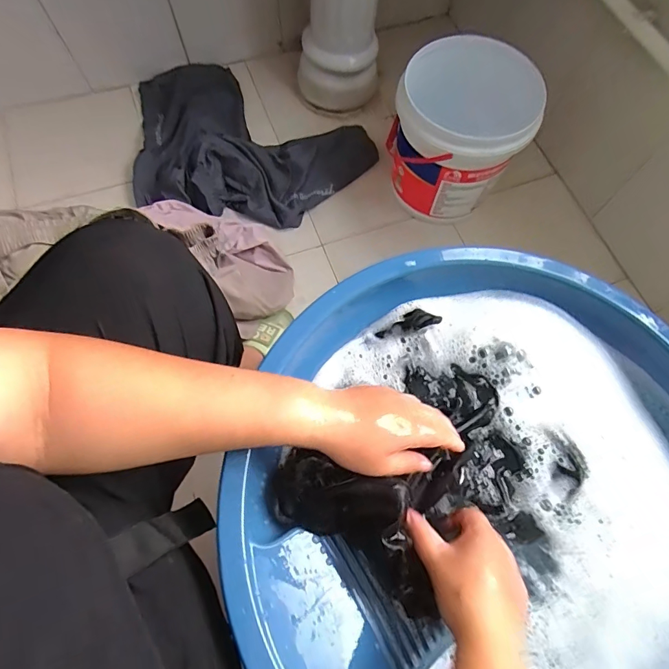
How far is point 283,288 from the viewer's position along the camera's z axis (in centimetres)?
83.2

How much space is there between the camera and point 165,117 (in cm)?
101.9

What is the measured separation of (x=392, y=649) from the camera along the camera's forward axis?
1.172ft

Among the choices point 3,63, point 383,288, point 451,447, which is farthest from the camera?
point 3,63

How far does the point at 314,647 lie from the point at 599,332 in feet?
1.36

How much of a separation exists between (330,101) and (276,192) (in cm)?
34.7

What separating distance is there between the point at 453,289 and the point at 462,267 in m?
0.03

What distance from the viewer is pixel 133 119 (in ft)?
3.47

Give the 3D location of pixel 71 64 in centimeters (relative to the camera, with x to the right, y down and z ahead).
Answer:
(-62.1, -63.8, 100.7)

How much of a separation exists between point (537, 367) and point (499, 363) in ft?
0.14

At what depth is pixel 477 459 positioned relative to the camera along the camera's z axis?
1.422ft

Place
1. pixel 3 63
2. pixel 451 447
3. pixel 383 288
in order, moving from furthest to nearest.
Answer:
pixel 3 63
pixel 383 288
pixel 451 447

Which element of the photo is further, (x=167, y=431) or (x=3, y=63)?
(x=3, y=63)

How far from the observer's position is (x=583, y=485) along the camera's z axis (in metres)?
0.42

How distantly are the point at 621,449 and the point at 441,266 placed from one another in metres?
0.27

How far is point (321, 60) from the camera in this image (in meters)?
1.02

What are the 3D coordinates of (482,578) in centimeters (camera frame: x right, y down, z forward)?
(11.0, 18.1, 31.6)

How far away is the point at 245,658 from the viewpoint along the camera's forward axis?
1.058 feet

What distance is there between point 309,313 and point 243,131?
2.582ft

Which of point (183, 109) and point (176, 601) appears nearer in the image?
point (176, 601)

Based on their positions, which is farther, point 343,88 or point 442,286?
point 343,88

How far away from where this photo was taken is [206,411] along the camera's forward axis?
0.31 metres

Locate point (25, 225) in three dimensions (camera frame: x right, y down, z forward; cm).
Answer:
(-49.5, -17.5, 68.3)
